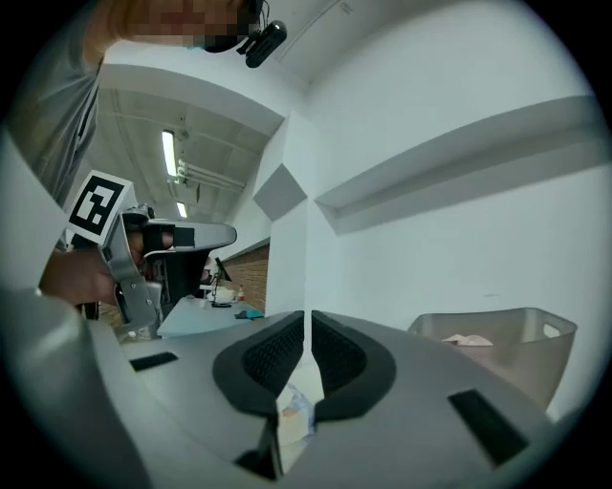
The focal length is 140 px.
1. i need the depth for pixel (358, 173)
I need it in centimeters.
47.6
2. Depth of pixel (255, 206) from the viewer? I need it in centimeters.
158.8
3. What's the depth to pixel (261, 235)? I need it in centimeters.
124.9
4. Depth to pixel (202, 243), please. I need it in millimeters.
137
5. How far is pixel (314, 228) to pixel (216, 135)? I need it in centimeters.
242.4
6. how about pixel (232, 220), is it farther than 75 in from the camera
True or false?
True
